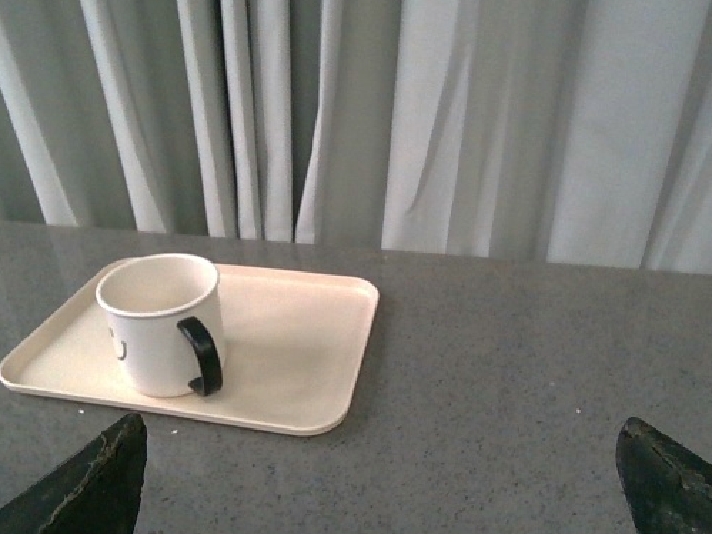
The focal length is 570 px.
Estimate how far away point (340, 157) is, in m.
0.64
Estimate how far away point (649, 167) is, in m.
0.55
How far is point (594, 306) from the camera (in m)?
0.57
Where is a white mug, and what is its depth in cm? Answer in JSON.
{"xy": [179, 361], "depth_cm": 43.8}
